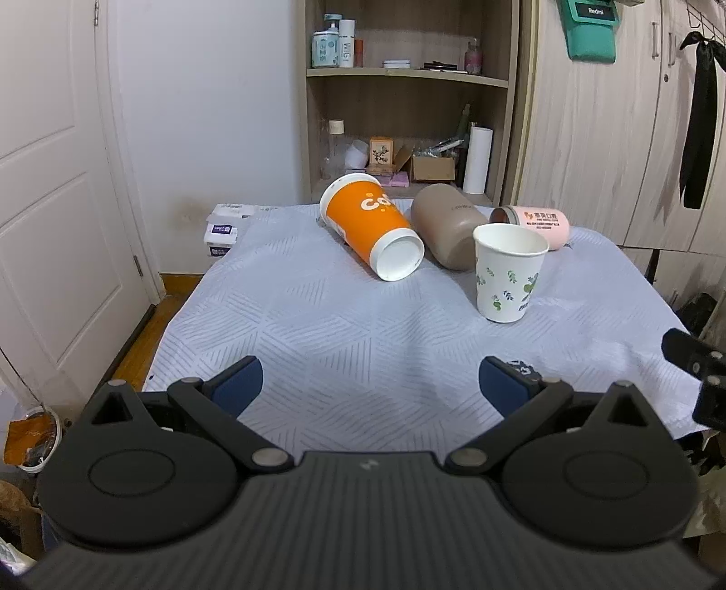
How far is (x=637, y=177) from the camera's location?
0.640 metres

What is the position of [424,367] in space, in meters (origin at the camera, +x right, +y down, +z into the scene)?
(0.047, 0.069, 0.266)

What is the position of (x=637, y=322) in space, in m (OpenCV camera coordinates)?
(0.321, 0.048, 0.304)

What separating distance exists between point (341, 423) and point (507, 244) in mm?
228

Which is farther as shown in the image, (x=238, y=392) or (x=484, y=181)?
(x=484, y=181)

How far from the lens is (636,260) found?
78.0 centimetres

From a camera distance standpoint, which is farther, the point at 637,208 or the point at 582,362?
the point at 637,208

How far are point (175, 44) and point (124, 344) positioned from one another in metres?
1.199

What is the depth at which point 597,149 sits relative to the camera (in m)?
0.622

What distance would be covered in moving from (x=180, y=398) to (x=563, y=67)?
32.23 inches

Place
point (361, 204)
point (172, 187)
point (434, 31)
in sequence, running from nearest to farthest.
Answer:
point (361, 204), point (434, 31), point (172, 187)

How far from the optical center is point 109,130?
915 mm

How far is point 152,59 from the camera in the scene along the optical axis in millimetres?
846

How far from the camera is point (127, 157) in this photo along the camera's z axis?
1.045m

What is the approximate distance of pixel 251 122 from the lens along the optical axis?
3.359 feet

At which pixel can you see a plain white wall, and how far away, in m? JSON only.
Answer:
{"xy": [204, 104], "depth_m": 0.978}

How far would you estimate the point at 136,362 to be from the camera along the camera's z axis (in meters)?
1.116

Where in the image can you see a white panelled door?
[50, 218]

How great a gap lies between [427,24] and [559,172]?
0.568m
